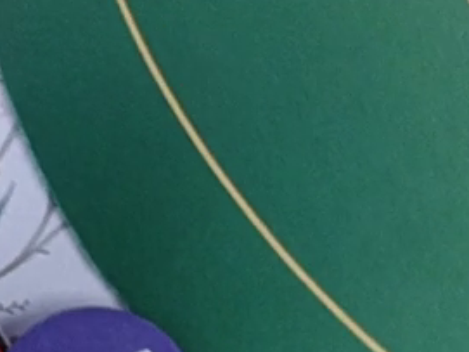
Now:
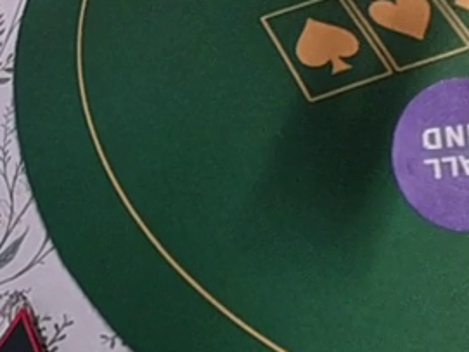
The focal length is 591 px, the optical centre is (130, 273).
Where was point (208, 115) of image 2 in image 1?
[327, 4]
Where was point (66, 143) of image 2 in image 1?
[76, 28]
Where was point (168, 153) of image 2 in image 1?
[267, 62]
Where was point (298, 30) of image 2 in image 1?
out of view
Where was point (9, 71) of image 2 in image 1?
out of view
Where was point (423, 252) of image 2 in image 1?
out of view
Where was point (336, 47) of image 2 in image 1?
out of view
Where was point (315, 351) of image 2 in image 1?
out of view
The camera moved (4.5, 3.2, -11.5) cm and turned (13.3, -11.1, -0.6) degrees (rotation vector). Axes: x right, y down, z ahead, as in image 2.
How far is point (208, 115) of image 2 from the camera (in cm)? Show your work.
Match in image 1: (327, 4)
Lens distortion: too large to triangulate
Depth ≈ 25.4 cm
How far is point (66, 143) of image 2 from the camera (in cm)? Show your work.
Match in image 1: (76, 28)
Lens distortion: too large to triangulate
Depth ≈ 26.9 cm
